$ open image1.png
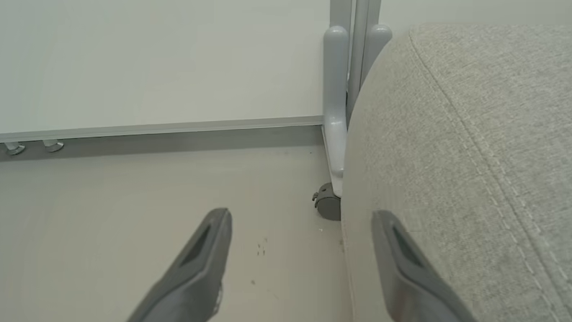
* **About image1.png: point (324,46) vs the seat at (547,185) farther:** point (324,46)
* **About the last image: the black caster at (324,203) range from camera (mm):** 546
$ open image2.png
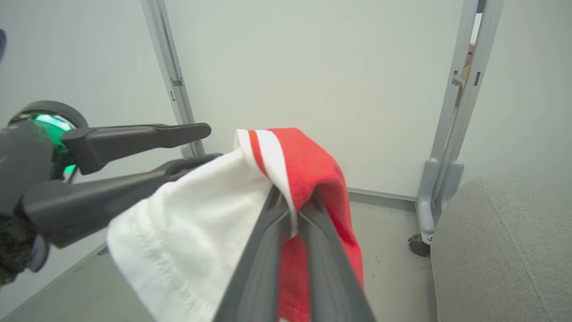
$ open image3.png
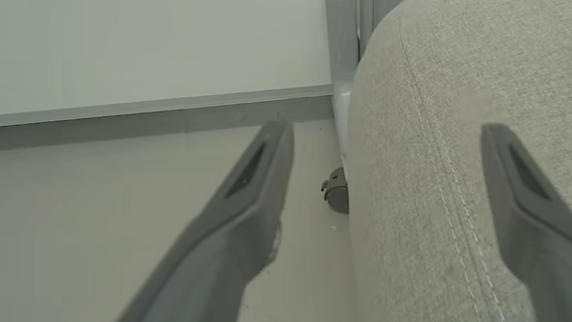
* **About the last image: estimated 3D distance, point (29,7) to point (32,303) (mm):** 358
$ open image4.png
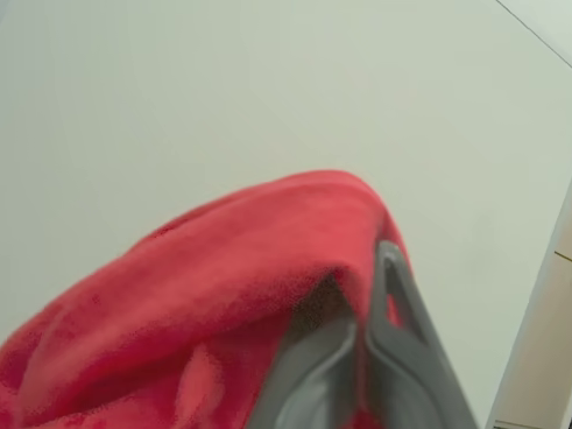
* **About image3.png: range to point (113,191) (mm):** 710
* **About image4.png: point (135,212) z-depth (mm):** 689
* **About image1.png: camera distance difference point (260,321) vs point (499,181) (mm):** 282
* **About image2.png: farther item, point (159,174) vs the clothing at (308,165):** point (159,174)
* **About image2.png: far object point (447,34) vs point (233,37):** point (233,37)
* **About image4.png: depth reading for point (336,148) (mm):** 799
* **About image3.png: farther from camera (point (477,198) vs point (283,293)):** point (283,293)
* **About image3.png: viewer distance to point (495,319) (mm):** 164
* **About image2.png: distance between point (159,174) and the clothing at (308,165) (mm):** 83
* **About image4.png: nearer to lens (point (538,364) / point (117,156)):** point (117,156)
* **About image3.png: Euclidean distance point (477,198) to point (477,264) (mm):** 30
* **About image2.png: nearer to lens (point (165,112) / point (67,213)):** point (67,213)
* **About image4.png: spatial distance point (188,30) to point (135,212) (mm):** 224
